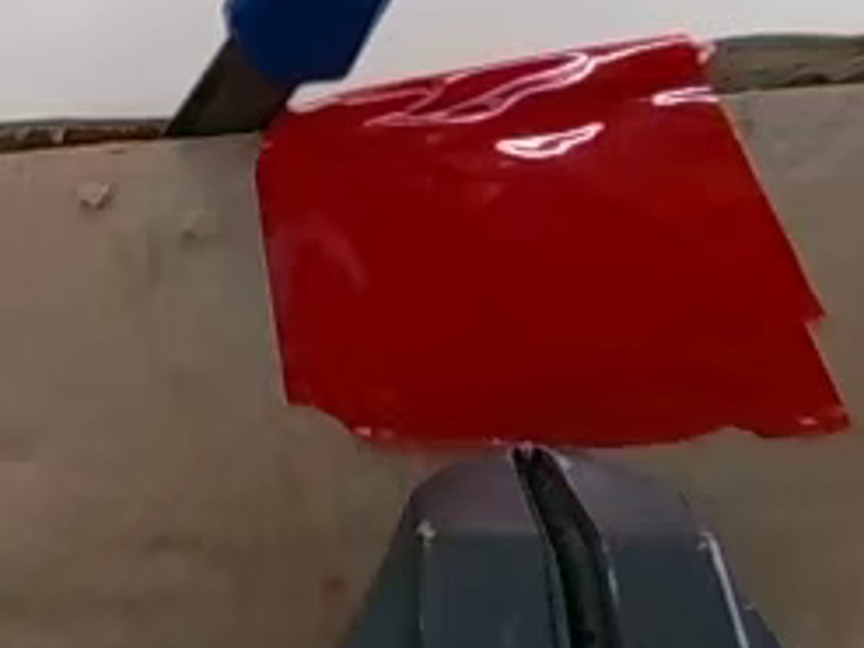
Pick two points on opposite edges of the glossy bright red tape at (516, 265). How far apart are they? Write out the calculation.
Actual span ≈ 4.5 cm
Opposite edges: (273, 298), (782, 230)
Span in pixels = sqrt((782 - 273)^2 + (298 - 230)^2) = 514 px
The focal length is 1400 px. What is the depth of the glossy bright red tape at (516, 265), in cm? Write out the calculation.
Depth = focal length * actual span / span in pixels = 1400 * 4.5 / 514 = 12.3 cm
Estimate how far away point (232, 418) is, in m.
0.11
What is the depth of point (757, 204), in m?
0.12
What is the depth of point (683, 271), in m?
0.12
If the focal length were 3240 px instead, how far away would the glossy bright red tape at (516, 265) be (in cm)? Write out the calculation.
Depth = focal length * actual span / span in pixels = 3240 * 4.5 / 514 = 28.4 cm
